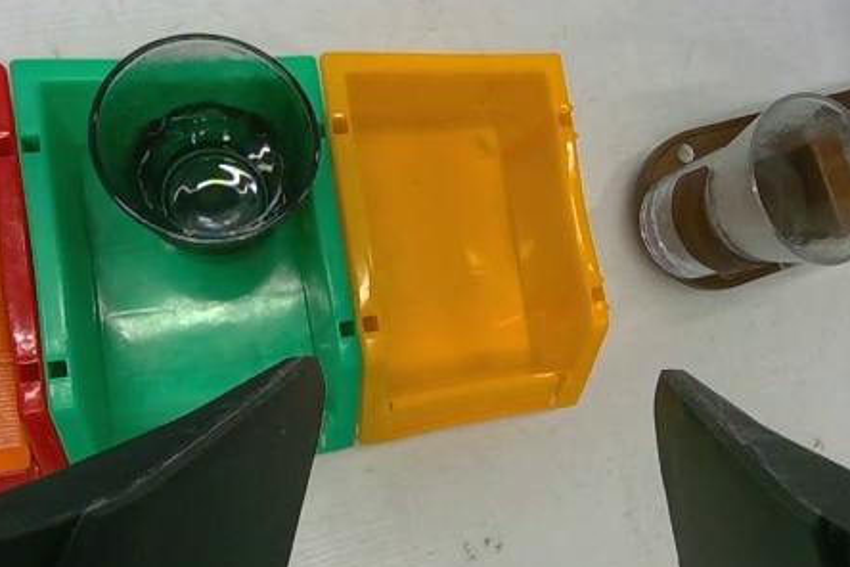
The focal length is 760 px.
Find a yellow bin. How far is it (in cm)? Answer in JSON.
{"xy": [473, 271], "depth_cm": 42.5}
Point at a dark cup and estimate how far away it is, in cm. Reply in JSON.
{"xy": [201, 123], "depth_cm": 32.8}
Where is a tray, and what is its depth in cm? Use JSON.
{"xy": [156, 328], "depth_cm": 36.7}
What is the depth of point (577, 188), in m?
0.371
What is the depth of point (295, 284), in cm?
39.3
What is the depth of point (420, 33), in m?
0.435
